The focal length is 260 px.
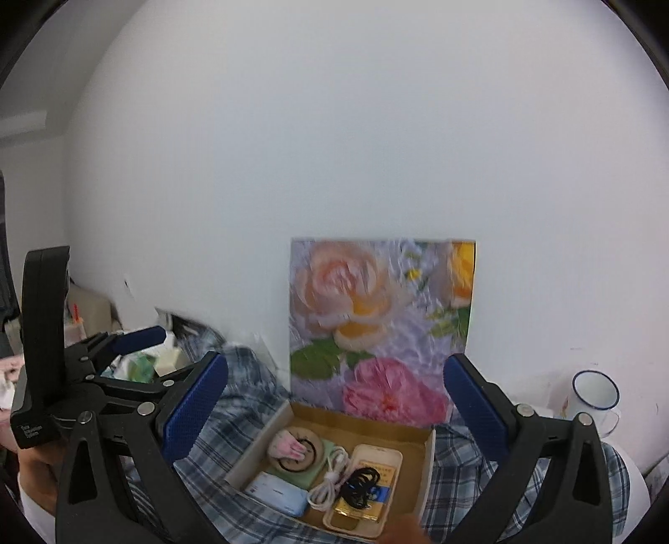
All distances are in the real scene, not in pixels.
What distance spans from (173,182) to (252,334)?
47.2cm

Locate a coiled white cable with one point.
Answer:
(330,477)

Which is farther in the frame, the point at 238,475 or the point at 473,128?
the point at 473,128

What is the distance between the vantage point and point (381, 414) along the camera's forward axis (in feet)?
1.221

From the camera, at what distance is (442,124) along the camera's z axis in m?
0.304

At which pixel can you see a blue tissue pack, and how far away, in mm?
(276,496), 221 mm

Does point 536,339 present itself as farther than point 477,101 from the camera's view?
Yes

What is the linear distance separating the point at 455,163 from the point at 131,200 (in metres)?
1.023

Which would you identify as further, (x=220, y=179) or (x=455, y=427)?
(x=220, y=179)

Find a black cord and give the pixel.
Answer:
[361,483]

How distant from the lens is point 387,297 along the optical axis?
1.213 feet

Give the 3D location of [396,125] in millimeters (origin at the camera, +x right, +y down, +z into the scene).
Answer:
(95, -233, 334)

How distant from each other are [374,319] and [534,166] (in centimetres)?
34.1

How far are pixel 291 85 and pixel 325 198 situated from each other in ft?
0.804

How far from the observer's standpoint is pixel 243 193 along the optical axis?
482 millimetres

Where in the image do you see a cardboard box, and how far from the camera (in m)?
[428,465], 0.245 m

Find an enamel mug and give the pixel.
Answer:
[593,402]

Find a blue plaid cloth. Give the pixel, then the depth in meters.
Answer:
[247, 393], 0.409 meters

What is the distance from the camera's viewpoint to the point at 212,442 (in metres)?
0.313

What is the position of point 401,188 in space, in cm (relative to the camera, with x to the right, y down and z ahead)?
(10.1, -13.5, 35.7)

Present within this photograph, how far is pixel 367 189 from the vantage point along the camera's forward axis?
1.243 feet

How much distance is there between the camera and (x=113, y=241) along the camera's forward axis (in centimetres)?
86.4

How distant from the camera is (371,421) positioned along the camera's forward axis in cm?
33.1
